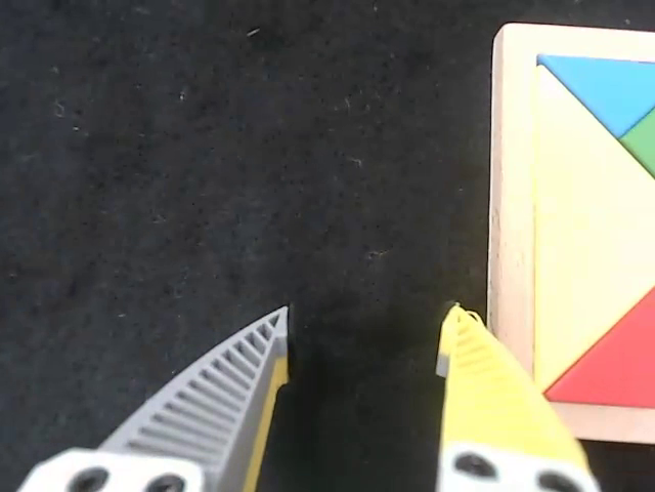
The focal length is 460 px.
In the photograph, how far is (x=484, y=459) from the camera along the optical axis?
0.073 m

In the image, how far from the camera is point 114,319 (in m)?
0.134

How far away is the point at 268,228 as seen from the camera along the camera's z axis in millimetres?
138

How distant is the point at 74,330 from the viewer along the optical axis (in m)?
0.134

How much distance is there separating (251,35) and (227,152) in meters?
0.038

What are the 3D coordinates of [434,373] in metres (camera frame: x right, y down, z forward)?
(0.034, 0.038, 0.133)

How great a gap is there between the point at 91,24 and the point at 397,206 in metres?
0.110

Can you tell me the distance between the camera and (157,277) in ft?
0.447

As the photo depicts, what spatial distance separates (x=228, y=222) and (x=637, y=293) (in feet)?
0.386

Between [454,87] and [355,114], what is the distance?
3.2 centimetres

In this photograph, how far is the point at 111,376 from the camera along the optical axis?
0.132 metres

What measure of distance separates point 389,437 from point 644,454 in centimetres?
7.2

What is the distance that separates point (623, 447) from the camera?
0.428ft

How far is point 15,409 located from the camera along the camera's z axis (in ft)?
0.430

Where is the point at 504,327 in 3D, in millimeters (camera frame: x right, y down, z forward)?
(52, 24, 130)

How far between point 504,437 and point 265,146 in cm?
9.9

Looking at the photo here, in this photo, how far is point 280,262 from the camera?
0.137m

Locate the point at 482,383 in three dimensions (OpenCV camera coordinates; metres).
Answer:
(0.034, 0.029, 0.096)
